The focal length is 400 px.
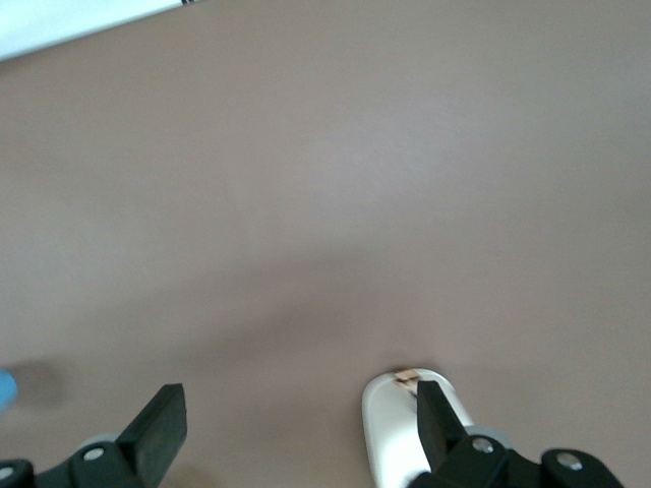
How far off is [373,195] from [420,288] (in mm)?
157

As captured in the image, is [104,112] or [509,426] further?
[509,426]

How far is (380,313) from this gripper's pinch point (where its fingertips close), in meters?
0.451

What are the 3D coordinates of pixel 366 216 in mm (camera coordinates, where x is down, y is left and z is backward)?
(-44, -57, -585)

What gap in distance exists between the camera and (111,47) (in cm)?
56.6

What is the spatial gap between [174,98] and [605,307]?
2.351 ft

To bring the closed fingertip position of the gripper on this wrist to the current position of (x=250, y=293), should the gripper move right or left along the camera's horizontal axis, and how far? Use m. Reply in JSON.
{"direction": "left", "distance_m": 0.108}

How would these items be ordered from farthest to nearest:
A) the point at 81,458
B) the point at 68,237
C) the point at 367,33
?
1. the point at 68,237
2. the point at 367,33
3. the point at 81,458

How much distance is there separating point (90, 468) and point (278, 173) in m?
0.510

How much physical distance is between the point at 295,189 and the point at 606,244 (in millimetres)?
470

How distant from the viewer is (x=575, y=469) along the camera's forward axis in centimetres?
9.2

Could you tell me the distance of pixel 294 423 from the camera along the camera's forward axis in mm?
629

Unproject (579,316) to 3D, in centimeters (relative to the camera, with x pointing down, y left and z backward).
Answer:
(10.8, -38.3, -59.5)

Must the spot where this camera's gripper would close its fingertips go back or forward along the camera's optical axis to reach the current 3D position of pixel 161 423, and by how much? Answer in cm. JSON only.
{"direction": "back", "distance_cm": 3.7}

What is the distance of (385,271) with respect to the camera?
59.5 cm

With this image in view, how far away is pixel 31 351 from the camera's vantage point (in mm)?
624

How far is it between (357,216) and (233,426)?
39.2cm

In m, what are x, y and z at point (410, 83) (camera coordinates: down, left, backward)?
(-0.231, -0.117, -0.560)

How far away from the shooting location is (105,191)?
0.591 metres

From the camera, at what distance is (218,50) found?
56.1 centimetres

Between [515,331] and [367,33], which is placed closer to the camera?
[367,33]

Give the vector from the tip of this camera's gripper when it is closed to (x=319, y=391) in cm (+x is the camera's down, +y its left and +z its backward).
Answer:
(17.2, 0.2, -45.7)

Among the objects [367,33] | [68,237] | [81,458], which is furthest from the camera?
[68,237]

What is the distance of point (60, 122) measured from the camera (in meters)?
0.580

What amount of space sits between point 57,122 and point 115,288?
26.2cm

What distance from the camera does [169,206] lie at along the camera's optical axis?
23.25 inches
